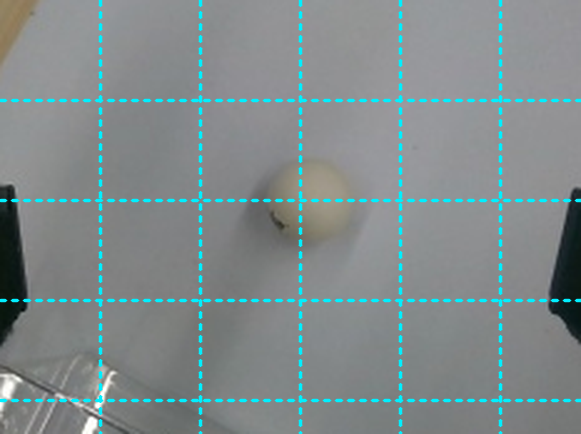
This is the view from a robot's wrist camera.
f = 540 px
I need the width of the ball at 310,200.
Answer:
4.0 cm
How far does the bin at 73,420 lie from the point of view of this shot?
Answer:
27.9 cm
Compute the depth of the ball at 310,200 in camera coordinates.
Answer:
24.8 cm
